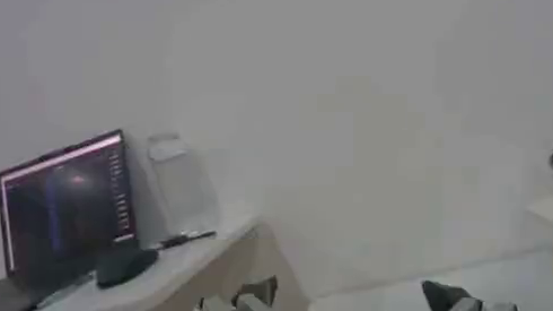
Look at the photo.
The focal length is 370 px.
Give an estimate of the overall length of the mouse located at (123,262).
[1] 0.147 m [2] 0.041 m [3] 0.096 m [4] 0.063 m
3
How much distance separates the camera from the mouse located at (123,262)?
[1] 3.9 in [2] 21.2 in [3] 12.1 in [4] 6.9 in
2
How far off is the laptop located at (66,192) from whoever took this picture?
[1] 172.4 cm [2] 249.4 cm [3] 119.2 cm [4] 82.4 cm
4
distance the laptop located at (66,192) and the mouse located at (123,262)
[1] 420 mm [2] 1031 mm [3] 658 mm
1
